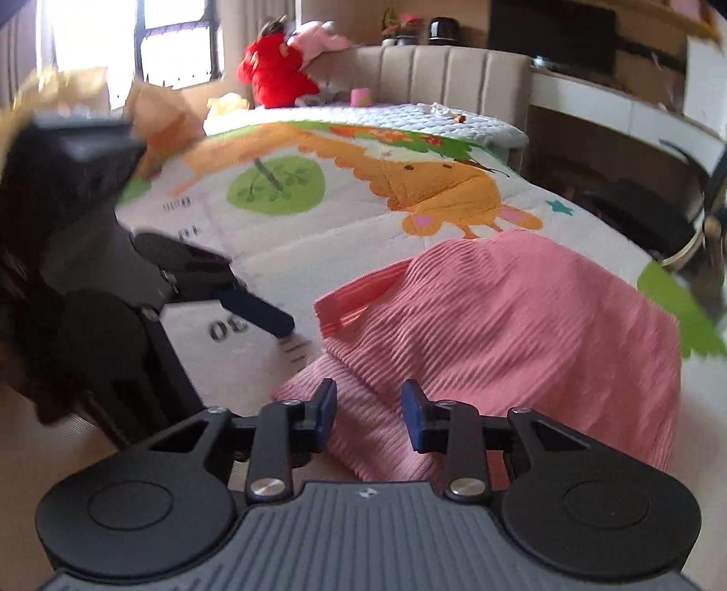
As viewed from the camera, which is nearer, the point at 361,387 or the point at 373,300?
the point at 361,387

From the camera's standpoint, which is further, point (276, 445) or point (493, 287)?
point (493, 287)

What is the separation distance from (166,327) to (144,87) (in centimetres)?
66.6

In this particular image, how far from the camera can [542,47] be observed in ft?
3.621

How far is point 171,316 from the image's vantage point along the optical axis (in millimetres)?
254

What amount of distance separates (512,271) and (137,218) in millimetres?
485

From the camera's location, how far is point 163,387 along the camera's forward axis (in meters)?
0.112

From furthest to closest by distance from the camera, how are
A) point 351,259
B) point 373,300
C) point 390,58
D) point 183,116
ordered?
point 390,58, point 183,116, point 351,259, point 373,300

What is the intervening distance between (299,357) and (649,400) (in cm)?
23.0

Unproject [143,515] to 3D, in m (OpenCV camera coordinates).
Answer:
(-0.040, 0.037, 0.042)

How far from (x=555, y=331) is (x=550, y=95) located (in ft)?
4.638

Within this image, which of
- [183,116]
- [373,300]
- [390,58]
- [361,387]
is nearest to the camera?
[361,387]

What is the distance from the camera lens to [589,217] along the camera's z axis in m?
0.394

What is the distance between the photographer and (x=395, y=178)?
1.427 feet

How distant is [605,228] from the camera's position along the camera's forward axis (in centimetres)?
37.3

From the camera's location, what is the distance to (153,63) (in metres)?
1.585

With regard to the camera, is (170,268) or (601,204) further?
(601,204)

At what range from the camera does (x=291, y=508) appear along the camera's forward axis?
52 millimetres

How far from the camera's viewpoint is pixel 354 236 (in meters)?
0.347

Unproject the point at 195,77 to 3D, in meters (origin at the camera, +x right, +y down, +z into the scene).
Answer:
(-1.306, -1.771, 1.880)

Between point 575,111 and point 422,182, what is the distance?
1.148 metres

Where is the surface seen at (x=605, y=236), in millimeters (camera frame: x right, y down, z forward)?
(313, -97, 358)

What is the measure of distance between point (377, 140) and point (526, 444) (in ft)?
2.378
